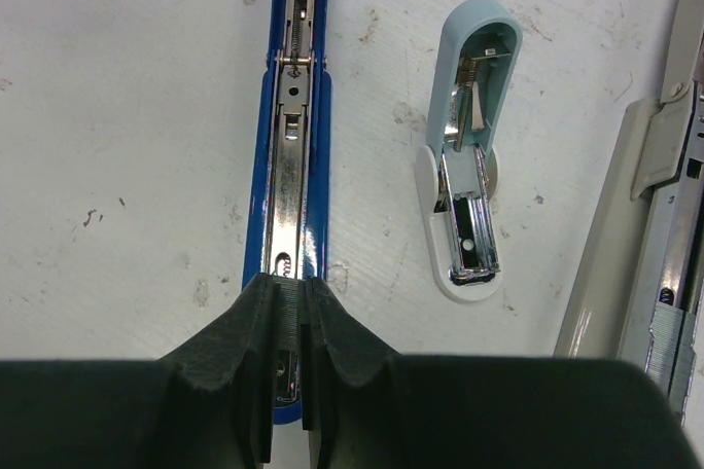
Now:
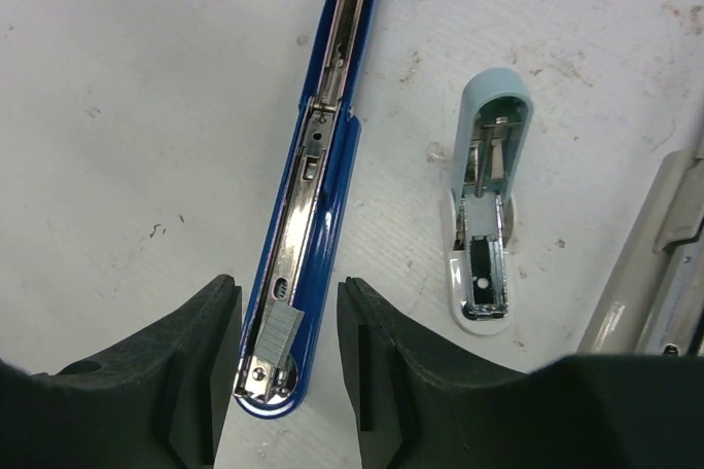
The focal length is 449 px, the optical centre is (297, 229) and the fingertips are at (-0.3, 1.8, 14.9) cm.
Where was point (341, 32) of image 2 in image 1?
out of view
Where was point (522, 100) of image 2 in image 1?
[511, 27]
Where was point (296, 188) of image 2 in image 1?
[280, 150]
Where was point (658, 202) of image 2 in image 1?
[627, 150]
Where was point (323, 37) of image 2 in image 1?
out of view
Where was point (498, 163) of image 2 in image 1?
[477, 110]
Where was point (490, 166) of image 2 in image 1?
[469, 114]
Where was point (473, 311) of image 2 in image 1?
[462, 275]
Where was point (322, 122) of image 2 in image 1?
[296, 76]
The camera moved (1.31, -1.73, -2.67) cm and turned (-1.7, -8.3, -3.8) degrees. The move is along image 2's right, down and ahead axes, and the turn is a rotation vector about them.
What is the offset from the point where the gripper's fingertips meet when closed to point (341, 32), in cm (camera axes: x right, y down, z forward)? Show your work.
In image 1: out of view, so can't triangulate
Depth by eye: about 21.3 cm
Right of the camera = (x - centre x) * depth / focal length = (341 - 297) * 21.3 / 449 = 2.1 cm
Down from the camera = (y - centre y) * depth / focal length = (32 - 229) * 21.3 / 449 = -9.3 cm
Offset = (right, down, depth) - fingertips = (2.1, -9.3, 21.3) - (-0.3, 1.8, 14.9) = (2.4, -11.1, 6.4) cm
Would the fingertips close on that exact spot? no
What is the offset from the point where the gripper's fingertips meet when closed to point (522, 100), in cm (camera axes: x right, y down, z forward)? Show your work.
In image 1: (511, 27)
Lens distortion: small
Corrected for the turn = (511, 27) rotated by (1.7, 8.3, 3.8) degrees = (617, 10)
Parallax in x = 617 - 522 = 95 px
Pixels from centre = 617 - 297 = 320 px
Depth = (focal length * move right - pixels from centre * move ahead) / parallax = (449 * 1.31 - 320 * (-2.67)) / 95 = (588.19 - (-854.4)) / 95 = 1442.59 / 95 = 15.2 cm
Right of the camera = (x - centre x) * depth / focal length = (522 - 297) * 15.2 / 449 = 7.6 cm
Down from the camera = (y - centre y) * depth / focal length = (100 - 229) * 15.2 / 449 = -4.4 cm
Offset = (right, down, depth) - fingertips = (7.6, -4.4, 15.2) - (-0.3, 1.8, 14.9) = (7.9, -6.2, 0.3) cm
Would the fingertips close on that exact spot? no
